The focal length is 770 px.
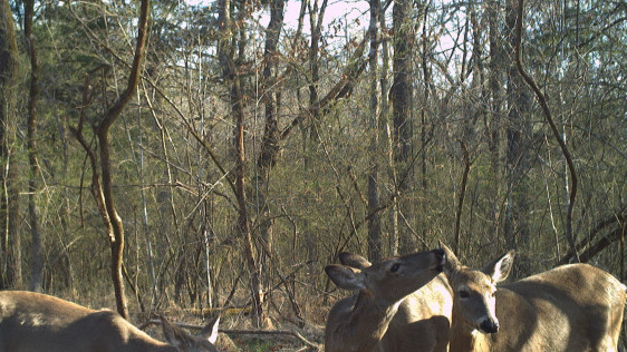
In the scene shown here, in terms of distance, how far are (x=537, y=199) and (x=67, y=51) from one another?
10.4 metres

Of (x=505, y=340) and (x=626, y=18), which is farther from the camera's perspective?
(x=626, y=18)

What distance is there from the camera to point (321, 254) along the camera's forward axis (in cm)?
1081

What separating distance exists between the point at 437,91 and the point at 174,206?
401 cm

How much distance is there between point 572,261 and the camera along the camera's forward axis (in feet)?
27.0

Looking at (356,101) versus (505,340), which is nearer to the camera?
(505,340)

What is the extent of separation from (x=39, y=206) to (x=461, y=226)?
732cm

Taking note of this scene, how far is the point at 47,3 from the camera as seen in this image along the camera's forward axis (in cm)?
1649

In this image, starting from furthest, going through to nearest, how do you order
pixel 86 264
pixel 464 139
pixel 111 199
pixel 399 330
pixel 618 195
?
pixel 86 264
pixel 464 139
pixel 618 195
pixel 111 199
pixel 399 330

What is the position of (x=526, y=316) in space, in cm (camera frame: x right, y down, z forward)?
(147, 98, 553)

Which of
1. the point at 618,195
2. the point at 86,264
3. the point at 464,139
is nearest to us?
the point at 618,195

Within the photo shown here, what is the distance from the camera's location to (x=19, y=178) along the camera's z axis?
1299 cm

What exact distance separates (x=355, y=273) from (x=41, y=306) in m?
2.45

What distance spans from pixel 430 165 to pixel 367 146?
38.2 inches

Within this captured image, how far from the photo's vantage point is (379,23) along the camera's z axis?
11376 mm

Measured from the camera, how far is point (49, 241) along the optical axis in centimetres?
1416

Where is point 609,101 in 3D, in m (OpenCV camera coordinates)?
(3.22, -0.81, 8.86)

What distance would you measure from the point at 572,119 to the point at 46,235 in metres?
9.50

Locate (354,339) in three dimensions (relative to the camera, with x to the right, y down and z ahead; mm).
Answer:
(271, 1096, 5208)

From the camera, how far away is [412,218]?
10529 mm

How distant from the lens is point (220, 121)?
10.0 metres

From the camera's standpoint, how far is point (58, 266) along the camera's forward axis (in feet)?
45.7

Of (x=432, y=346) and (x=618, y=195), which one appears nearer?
(x=432, y=346)
